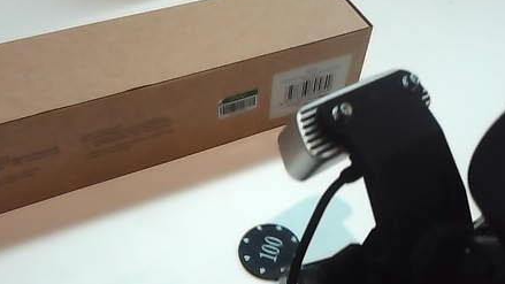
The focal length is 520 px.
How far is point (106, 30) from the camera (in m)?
0.317
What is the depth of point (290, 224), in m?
0.330
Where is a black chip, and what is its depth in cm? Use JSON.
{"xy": [267, 248], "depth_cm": 31.7}
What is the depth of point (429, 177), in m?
0.207
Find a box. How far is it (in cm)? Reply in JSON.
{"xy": [16, 123], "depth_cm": 27.3}
